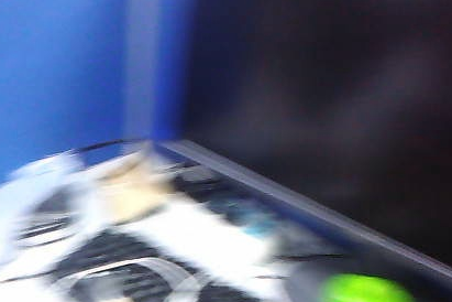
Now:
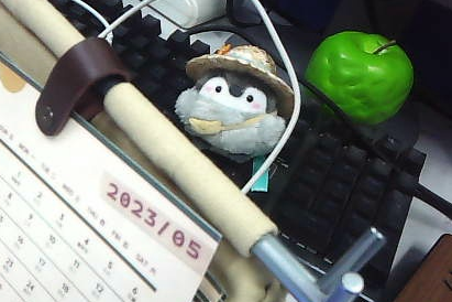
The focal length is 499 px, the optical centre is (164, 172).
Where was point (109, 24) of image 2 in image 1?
[197, 283]
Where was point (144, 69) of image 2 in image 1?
out of view
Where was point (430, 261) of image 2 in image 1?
out of view
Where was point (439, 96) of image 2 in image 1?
out of view
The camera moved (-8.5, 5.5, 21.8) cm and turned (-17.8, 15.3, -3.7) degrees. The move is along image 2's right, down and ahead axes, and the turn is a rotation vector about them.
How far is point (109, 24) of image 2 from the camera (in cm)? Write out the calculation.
In image 1: (197, 283)
Lens distortion: small
With the camera's turn undone = (197, 283) rotated by (17.8, -15.3, 3.7) degrees = (60, 123)
Parallax in y = 123 - 24 = 99 px
Pixels from centre = 123 - 172 = -49 px
Depth = (focal length * move down - pixels from centre * move ahead) / parallax = (499 * 5.5 - (-49) * 21.8) / 99 = (2744.5 - (-1068.2)) / 99 = 3812.7 / 99 = 38.5 cm
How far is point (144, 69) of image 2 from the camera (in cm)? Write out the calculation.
In image 1: out of view, so can't triangulate
Depth ~ 37.5 cm
